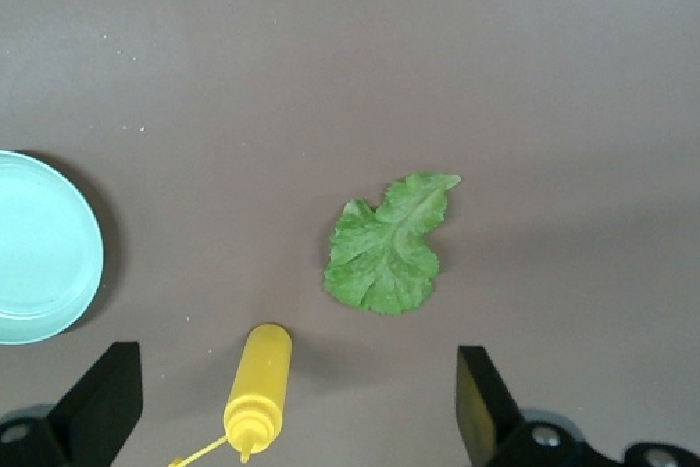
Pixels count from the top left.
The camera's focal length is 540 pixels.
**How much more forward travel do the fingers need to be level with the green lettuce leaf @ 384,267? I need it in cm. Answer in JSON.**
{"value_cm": 37.2}

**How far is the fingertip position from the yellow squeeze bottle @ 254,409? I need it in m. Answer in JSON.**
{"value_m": 0.297}

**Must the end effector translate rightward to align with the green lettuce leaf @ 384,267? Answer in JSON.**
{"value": true}

